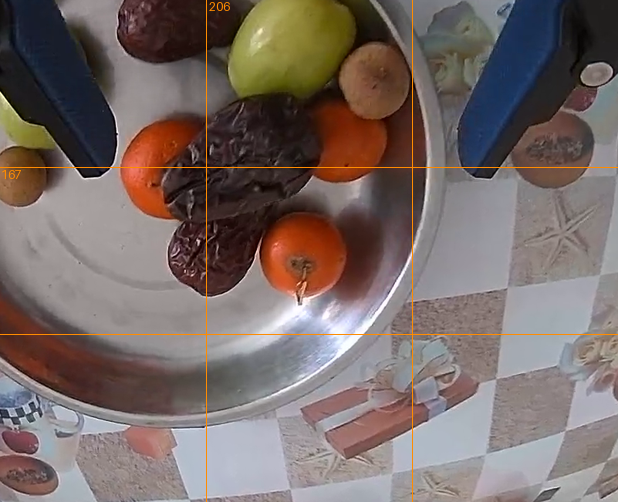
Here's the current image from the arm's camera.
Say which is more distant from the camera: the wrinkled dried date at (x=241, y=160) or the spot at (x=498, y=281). The spot at (x=498, y=281).
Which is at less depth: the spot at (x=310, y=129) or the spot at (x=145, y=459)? The spot at (x=310, y=129).
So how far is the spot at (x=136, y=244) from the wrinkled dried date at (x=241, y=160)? Around 8.8cm.
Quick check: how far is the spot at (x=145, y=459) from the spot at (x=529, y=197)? Around 25.8cm.
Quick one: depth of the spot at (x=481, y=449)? Around 27.5cm.
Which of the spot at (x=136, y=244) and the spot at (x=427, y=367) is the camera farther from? The spot at (x=427, y=367).
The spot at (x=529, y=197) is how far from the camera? Around 21.4cm.
